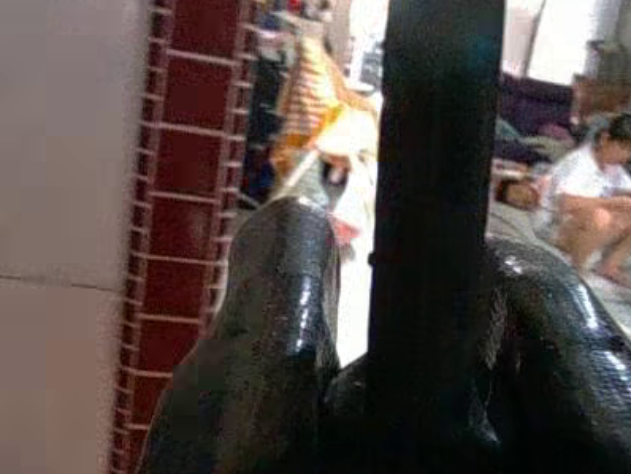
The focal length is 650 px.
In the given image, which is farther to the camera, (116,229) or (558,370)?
(116,229)

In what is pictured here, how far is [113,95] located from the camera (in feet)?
1.570

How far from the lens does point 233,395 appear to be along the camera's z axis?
0.201ft

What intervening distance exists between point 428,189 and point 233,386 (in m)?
0.026

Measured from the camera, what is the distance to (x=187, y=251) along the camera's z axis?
523 millimetres

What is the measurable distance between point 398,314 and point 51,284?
20.34 inches

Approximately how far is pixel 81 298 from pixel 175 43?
0.220m

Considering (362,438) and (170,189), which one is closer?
(362,438)

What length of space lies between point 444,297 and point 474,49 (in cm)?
2.4

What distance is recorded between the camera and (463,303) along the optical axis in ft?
0.202

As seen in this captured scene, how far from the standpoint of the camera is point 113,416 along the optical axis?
0.573 m

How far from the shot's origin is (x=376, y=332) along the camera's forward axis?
0.065 metres

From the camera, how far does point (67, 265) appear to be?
0.526 meters

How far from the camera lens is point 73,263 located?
1.724 ft

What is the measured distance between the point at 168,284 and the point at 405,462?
0.485 metres

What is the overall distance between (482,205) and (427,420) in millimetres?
22

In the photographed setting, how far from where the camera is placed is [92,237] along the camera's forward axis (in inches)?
20.39

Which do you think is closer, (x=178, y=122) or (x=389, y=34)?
(x=389, y=34)

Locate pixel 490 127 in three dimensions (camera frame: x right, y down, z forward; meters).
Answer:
(0.017, -0.011, 0.062)

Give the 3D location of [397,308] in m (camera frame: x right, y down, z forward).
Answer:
(0.008, 0.007, 0.063)

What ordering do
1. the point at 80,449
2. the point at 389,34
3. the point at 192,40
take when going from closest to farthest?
the point at 389,34 < the point at 192,40 < the point at 80,449

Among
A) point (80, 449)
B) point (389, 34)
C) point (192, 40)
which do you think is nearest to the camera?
point (389, 34)

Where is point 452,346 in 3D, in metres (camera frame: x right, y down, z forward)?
(0.013, 0.011, 0.062)
